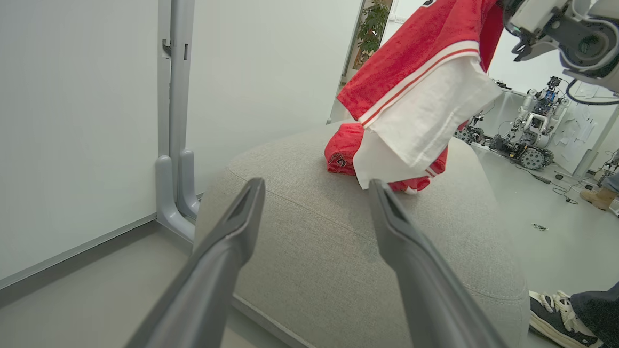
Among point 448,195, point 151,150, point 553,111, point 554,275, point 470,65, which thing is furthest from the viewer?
point 553,111

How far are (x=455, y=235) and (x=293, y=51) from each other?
2.747 feet

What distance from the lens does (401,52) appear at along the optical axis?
12.12 inches

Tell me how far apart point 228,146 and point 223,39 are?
307mm

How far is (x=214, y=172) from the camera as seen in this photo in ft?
2.73

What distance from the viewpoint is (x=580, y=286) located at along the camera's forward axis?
1.01 meters

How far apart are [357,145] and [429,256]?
0.39m

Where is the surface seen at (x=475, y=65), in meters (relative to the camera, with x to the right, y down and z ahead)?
(0.166, -0.108, 0.260)

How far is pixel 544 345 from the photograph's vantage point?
0.67 m

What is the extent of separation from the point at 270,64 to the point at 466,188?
0.69 meters

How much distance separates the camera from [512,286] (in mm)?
325

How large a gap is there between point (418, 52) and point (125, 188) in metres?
0.65

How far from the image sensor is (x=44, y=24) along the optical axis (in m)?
0.38

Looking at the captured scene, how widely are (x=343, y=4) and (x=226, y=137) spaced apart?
2.588ft

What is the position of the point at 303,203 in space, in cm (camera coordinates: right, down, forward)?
(-0.9, 4.7, 40.9)

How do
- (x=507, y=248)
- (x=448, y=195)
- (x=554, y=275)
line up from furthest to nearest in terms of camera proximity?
(x=554, y=275) > (x=448, y=195) > (x=507, y=248)

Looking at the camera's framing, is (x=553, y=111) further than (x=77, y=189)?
Yes

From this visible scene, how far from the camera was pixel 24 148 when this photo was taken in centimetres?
41.0

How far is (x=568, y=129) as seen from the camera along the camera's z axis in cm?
293.3

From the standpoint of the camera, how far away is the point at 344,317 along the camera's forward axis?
36.8cm

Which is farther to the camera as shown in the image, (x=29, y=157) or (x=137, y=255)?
(x=137, y=255)

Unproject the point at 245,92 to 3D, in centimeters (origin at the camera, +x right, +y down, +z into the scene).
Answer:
(-19.9, -25.5, 82.2)

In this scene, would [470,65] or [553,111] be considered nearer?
[470,65]
